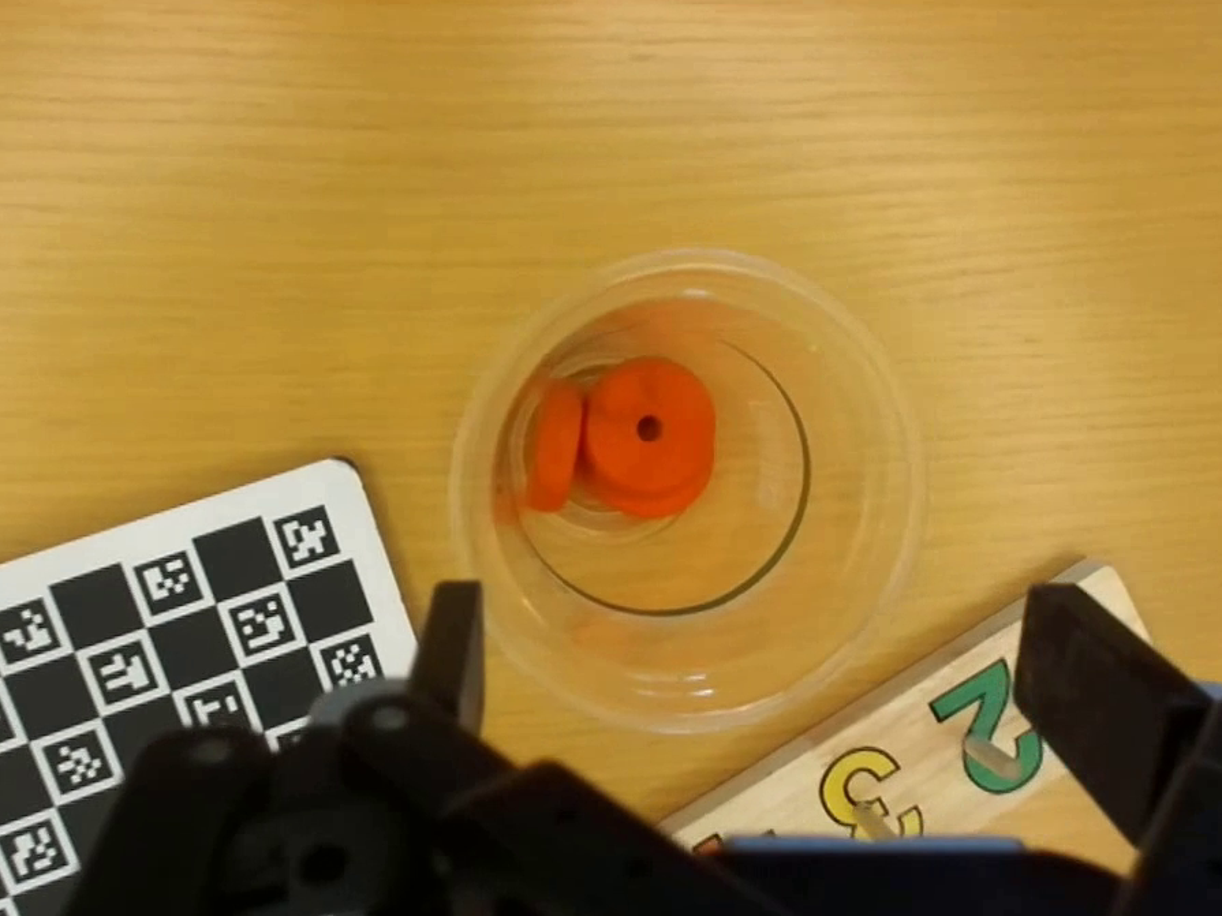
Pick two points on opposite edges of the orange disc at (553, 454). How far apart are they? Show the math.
Actual size ~ 3.8 cm
Edge pixels: (550, 511), (558, 380)
Apparent size = sqrt((558 - 550)**2 + (511 - 380)**2) = 131 px
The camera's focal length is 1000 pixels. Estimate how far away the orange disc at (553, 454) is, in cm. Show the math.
Distance from the camera = focal length * actual size / apparent size = 1000 * 3.8 / 131 = 29.0 cm
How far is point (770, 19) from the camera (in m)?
0.292
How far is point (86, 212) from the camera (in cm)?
27.8
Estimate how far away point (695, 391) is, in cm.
28.2
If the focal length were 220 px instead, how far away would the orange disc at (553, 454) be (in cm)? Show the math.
Distance from the camera = focal length * actual size / apparent size = 220 * 3.8 / 131 = 6.4 cm
